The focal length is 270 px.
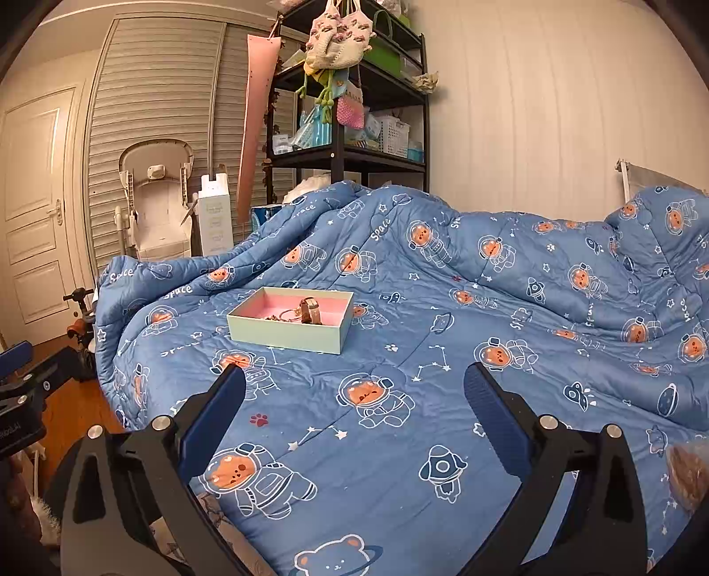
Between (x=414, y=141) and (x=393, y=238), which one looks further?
(x=414, y=141)

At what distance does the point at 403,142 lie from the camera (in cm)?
131.2

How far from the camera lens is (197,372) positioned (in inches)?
13.29

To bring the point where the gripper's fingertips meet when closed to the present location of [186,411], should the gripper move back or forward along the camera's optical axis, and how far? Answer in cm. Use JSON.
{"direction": "back", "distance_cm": 6.0}

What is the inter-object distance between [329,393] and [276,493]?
0.527 feet

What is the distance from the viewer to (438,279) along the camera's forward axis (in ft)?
2.18

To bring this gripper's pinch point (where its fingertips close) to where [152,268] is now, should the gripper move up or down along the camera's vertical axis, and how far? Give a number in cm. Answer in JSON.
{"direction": "up", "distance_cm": 7.7}

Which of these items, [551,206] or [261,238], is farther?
[551,206]

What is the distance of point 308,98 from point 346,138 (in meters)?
1.50

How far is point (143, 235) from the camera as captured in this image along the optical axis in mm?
1186

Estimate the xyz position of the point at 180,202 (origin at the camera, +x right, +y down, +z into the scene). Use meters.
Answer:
(-1.045, -0.503, 1.345)

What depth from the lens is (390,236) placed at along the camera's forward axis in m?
0.70

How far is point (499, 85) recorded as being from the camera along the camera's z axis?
1.05 meters

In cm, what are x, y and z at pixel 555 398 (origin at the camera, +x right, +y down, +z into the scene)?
(28.1, 15.8, 27.8)

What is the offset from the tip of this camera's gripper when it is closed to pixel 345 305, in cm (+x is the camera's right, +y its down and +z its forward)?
(-1.8, 0.3, 42.2)

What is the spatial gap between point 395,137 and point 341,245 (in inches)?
35.99

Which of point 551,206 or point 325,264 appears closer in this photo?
point 325,264

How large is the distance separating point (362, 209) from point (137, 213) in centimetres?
130.8

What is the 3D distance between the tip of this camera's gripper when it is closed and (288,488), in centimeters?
16.9

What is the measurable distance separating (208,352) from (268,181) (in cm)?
109.2

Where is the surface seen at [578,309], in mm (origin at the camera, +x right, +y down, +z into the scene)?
(519, 56, 470)

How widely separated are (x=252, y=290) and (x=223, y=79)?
175.9 centimetres

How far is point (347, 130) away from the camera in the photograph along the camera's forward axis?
0.96 m

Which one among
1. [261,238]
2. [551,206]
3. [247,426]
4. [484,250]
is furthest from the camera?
[551,206]

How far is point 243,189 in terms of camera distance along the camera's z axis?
3.454 ft

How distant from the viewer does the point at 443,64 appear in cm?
120.2

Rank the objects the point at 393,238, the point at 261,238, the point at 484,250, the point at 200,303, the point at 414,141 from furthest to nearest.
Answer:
the point at 414,141
the point at 261,238
the point at 393,238
the point at 484,250
the point at 200,303
